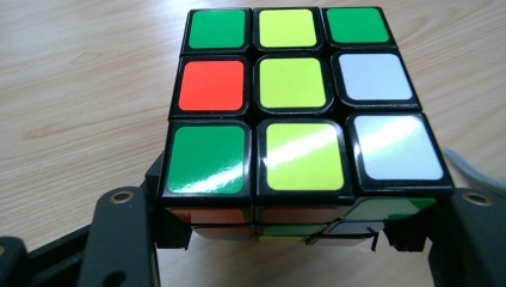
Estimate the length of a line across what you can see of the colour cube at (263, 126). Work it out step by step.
True span ≈ 6.6 cm
Endpoints: (170, 126), (429, 126)
Span in the image = 429 - 170 = 259 px
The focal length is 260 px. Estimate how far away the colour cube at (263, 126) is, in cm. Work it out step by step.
Distance = focal length · true span / span in the image = 260 · 6.6 / 259 = 6.6 cm
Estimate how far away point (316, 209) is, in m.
0.06
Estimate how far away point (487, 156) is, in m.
0.15
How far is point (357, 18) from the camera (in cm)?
8.3
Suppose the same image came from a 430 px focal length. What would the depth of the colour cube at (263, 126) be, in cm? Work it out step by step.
Distance = focal length · true span / span in the image = 430 · 6.6 / 259 = 11.0 cm
